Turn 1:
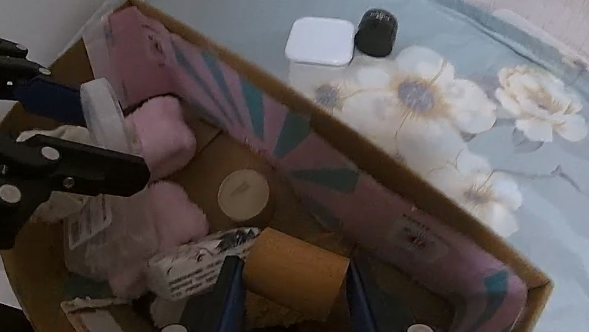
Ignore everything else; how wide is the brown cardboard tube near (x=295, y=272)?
roughly 0.9 inches
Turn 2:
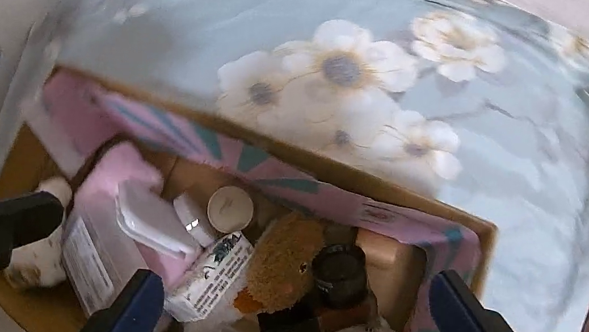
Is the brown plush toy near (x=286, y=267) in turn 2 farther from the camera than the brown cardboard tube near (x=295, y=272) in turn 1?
yes
